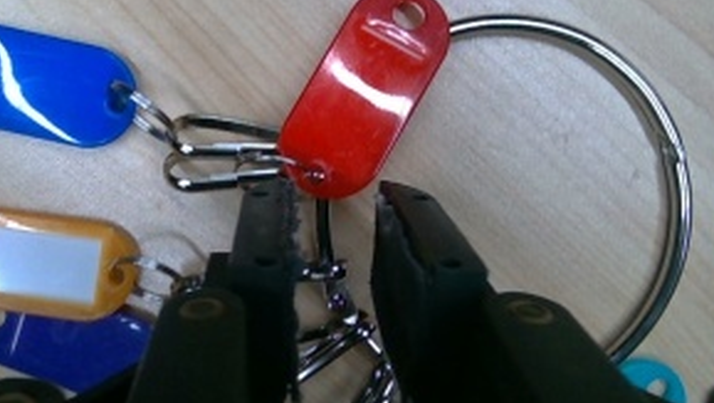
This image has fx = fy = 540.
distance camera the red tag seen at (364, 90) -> 11.0 cm.
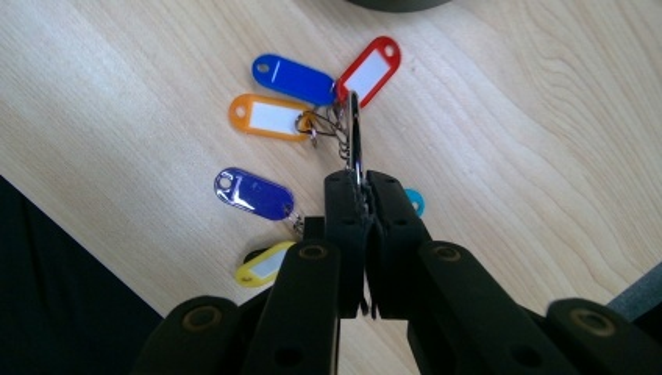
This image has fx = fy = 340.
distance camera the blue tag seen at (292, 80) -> 18.4 cm.
